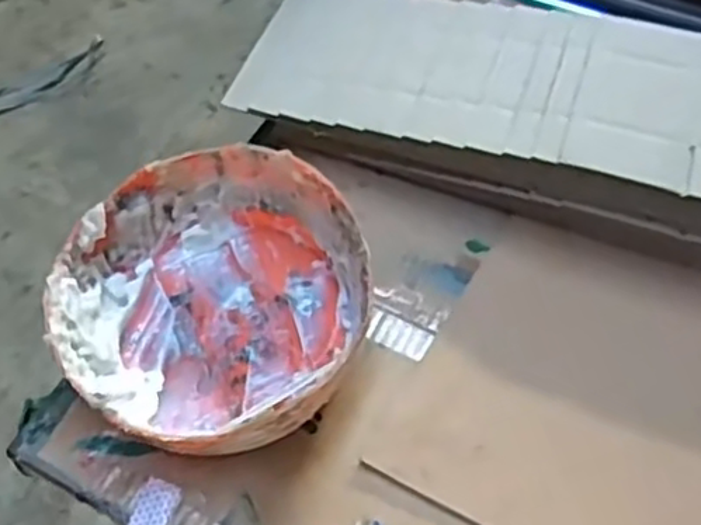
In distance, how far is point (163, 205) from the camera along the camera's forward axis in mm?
518

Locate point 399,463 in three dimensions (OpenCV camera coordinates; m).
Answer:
(0.027, 0.111, 0.452)

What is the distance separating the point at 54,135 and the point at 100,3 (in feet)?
1.43

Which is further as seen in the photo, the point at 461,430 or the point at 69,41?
the point at 69,41

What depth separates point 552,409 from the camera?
47.5 centimetres

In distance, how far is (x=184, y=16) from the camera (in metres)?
1.83

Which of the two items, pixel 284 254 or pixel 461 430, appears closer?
pixel 461 430

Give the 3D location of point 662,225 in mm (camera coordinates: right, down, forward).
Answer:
(190, -23, 508)

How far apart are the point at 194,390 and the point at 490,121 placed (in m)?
0.25

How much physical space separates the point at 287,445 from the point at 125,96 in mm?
1406

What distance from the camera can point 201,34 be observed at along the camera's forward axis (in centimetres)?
176.8

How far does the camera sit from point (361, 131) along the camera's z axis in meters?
0.54

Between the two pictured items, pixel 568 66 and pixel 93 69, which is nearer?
pixel 568 66

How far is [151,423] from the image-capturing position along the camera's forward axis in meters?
0.46

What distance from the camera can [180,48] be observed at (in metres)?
1.76

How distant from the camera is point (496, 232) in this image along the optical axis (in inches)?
21.46

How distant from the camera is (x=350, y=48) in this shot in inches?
22.86

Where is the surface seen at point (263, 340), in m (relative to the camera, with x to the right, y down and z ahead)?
(-0.053, 0.047, 0.497)

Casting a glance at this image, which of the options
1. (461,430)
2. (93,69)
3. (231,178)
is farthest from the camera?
(93,69)

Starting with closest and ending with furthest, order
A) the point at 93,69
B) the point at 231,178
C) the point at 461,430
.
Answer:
the point at 461,430
the point at 231,178
the point at 93,69

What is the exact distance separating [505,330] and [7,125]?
1494 millimetres

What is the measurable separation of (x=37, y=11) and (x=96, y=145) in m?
0.50
